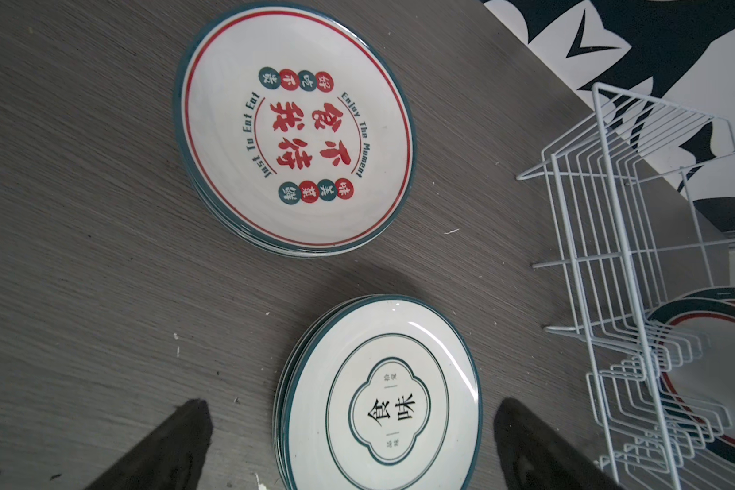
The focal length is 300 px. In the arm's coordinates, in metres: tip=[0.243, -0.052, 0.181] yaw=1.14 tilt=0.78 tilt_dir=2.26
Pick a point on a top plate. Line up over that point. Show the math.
Top plate: pixel (295, 130)
Going straight down, the gripper lands at: (266, 358)
Error right in the picture ≈ 0.008 m
Error up in the picture ≈ 0.174 m
Picture right, in the arm's axes = (cos(yaw), sin(yaw)) = (cos(1.14), sin(1.14)) = (0.418, 0.909)
Picture up, in the arm's axes = (-sin(yaw), cos(yaw)) = (-0.909, 0.418)
Move = error right × picture right + error up × picture up = 0.008 × (0.418, 0.909) + 0.174 × (-0.909, 0.418) = (-0.155, 0.080) m
Goal = tip + move = (0.243, -0.052) + (-0.155, 0.080) = (0.088, 0.028) m
Distance to move = √((-0.155)² + 0.080²) = 0.174 m
Already lined up (within 0.02 m)? 0.174 ≥ 0.02, so no
